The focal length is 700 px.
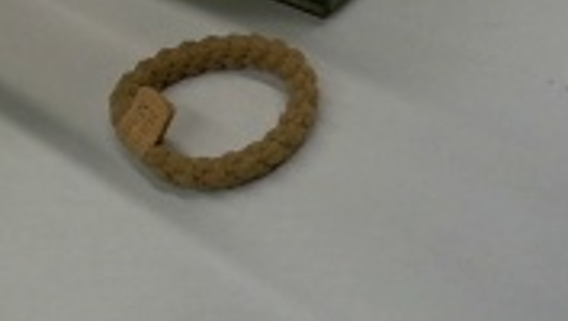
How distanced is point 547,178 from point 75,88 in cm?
13.4

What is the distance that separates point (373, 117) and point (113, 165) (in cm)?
7.0

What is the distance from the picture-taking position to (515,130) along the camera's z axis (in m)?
0.178

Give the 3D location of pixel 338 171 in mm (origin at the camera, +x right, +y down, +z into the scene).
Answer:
(13, 3, 176)

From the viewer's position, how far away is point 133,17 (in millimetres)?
230

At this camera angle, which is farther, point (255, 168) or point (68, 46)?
point (68, 46)

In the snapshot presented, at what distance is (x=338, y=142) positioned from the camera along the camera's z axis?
0.598 ft

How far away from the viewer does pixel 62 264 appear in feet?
0.542

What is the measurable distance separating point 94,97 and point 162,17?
0.128 ft

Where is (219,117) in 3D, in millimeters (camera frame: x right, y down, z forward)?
(-18, -12, 194)

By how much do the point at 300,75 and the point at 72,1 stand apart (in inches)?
3.86

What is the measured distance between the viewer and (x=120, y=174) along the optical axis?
18.4cm

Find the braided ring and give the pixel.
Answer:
(213, 113)

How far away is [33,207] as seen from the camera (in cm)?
17.9

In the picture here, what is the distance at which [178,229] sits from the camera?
0.554 feet

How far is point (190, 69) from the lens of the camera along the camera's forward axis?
0.204m

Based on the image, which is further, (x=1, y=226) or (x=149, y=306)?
(x=1, y=226)
